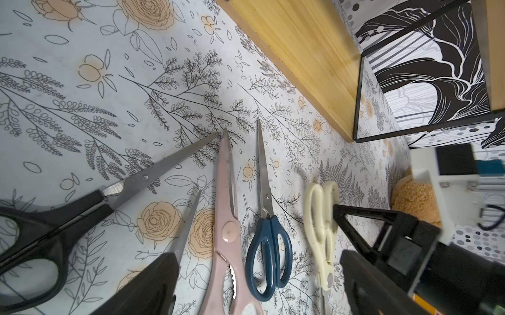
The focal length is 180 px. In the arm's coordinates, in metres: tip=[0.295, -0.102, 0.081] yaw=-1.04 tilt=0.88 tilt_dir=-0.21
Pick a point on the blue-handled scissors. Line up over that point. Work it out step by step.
Blue-handled scissors: at (269, 229)
Where the gripper would land: (201, 231)
Gap right in the image ≈ 0.067 m
Gap up in the image ≈ -0.005 m
Image right, in the arm's axes = (cos(yaw), sin(yaw)) = (cos(-1.04), sin(-1.04)) = (0.506, -0.862)
Image up, in the arm's axes = (-sin(yaw), cos(yaw)) = (0.862, 0.506)
Move = gap right * image right + gap up * image up = 0.067 * (0.506, -0.862) + (-0.005) * (0.862, 0.506) = (0.030, -0.060) m
Goal = tip + move = (0.295, -0.102) + (0.030, -0.060) = (0.325, -0.162) m
Length of the move = sqrt(0.030^2 + (-0.060)^2) = 0.067 m
Lined up already (within 0.02 m)? 0.067 >= 0.02, so no
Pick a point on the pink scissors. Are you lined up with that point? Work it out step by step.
Pink scissors: at (227, 246)
Where the gripper would land: (201, 231)
Gap right in the image ≈ 0.020 m
Gap up in the image ≈ -0.013 m
Image right, in the arm's axes = (cos(yaw), sin(yaw)) = (cos(-1.04), sin(-1.04)) = (0.506, -0.862)
Image up, in the arm's axes = (-sin(yaw), cos(yaw)) = (0.862, 0.506)
Move = gap right * image right + gap up * image up = 0.020 * (0.506, -0.862) + (-0.013) * (0.862, 0.506) = (-0.001, -0.024) m
Goal = tip + move = (0.295, -0.102) + (-0.001, -0.024) = (0.294, -0.126) m
Length of the move = sqrt((-0.001)^2 + (-0.024)^2) = 0.024 m
Lined up (within 0.02 m)? 0.024 >= 0.02, so no
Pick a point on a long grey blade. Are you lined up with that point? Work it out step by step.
Long grey blade: at (139, 180)
Where the gripper would land: (201, 231)
Gap right in the image ≈ -0.048 m
Gap up in the image ≈ 0.040 m
Image right, in the arm's axes = (cos(yaw), sin(yaw)) = (cos(-1.04), sin(-1.04)) = (0.506, -0.862)
Image up, in the arm's axes = (-sin(yaw), cos(yaw)) = (0.862, 0.506)
Move = gap right * image right + gap up * image up = -0.048 * (0.506, -0.862) + 0.040 * (0.862, 0.506) = (0.010, 0.062) m
Goal = tip + move = (0.295, -0.102) + (0.010, 0.062) = (0.305, -0.040) m
Length of the move = sqrt(0.010^2 + 0.062^2) = 0.063 m
Lined up (within 0.02 m)? 0.063 >= 0.02, so no
